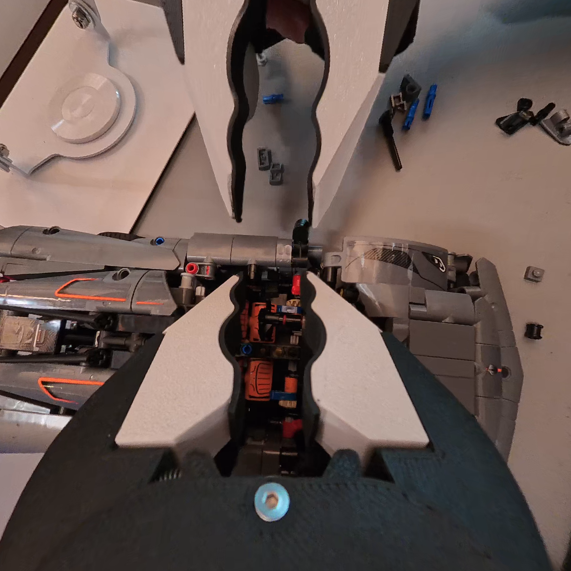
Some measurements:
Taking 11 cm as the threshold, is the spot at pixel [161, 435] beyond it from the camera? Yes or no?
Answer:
No
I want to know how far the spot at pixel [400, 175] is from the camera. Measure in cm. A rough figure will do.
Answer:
21 cm
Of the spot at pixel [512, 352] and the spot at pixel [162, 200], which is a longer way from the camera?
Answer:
The spot at pixel [162, 200]
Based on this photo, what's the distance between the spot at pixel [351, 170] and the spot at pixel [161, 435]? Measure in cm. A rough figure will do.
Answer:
20 cm
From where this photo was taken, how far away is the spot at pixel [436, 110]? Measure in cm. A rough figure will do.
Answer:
22 cm
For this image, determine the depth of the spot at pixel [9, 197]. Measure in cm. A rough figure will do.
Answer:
23 cm
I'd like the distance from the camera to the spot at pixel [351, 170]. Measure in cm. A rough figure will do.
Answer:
21 cm
